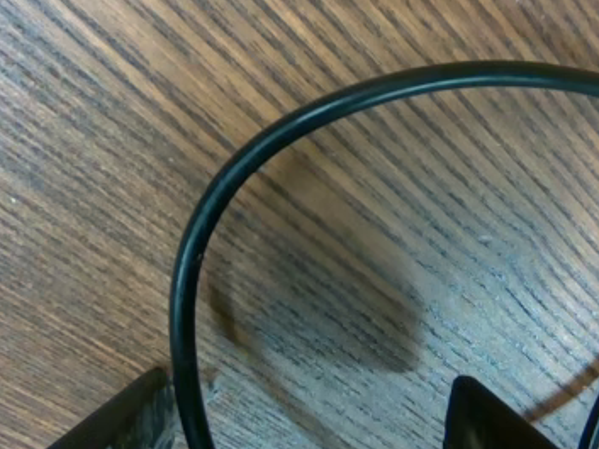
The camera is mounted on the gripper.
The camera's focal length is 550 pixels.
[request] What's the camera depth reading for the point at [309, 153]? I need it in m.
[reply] 0.09 metres.
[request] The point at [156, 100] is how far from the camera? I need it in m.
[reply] 0.08 metres.
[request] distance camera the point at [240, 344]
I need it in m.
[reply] 0.10 metres.
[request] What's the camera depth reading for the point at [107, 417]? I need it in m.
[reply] 0.07 metres.
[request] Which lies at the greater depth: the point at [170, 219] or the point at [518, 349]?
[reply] The point at [518, 349].
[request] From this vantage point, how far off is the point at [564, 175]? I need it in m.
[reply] 0.10 metres.
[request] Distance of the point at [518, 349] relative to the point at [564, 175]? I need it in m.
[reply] 0.04 metres.
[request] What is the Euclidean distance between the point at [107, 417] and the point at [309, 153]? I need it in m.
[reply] 0.05 metres.
